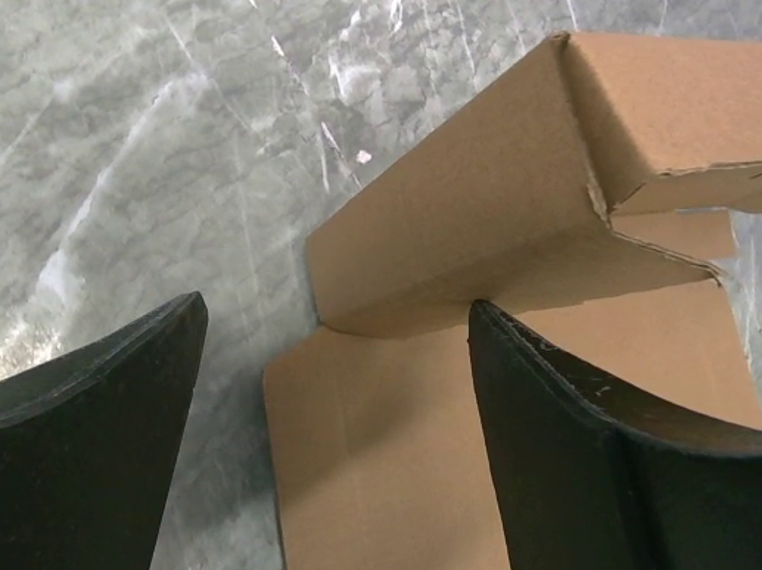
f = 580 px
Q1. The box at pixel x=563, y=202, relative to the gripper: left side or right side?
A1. right

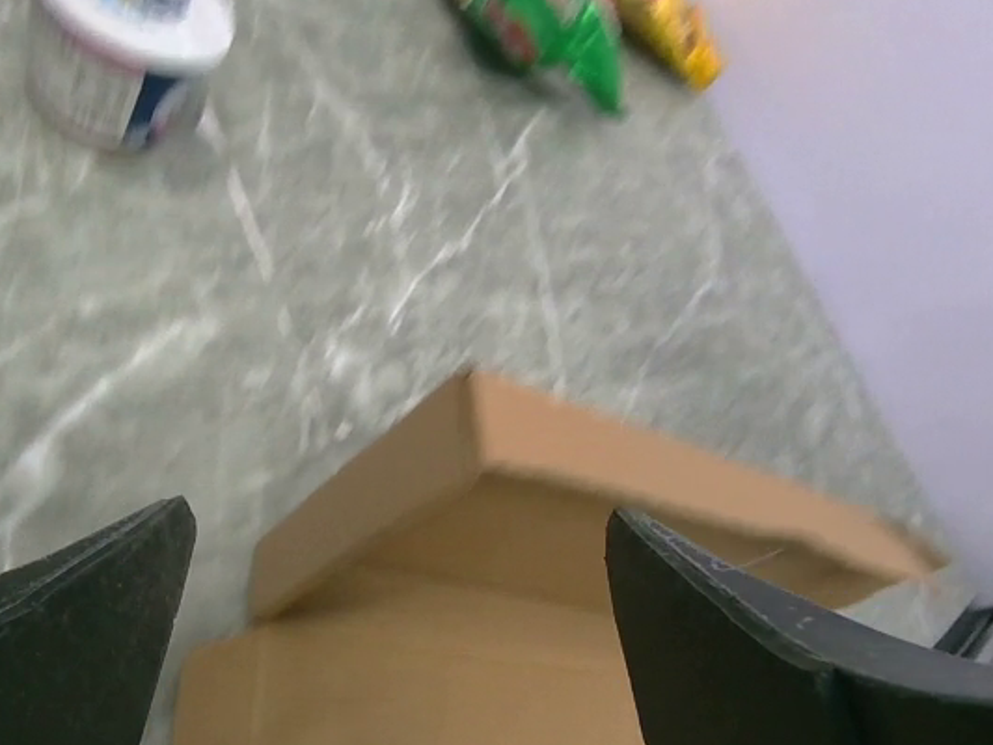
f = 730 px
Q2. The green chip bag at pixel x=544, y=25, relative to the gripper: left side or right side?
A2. right

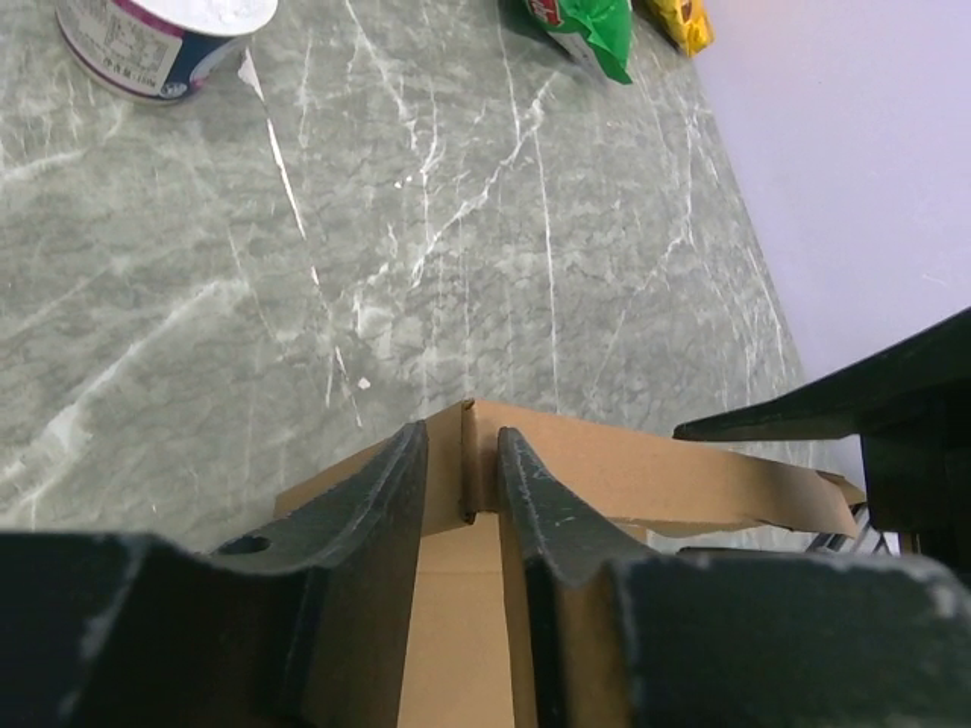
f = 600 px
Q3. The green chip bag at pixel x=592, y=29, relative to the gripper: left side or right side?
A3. right

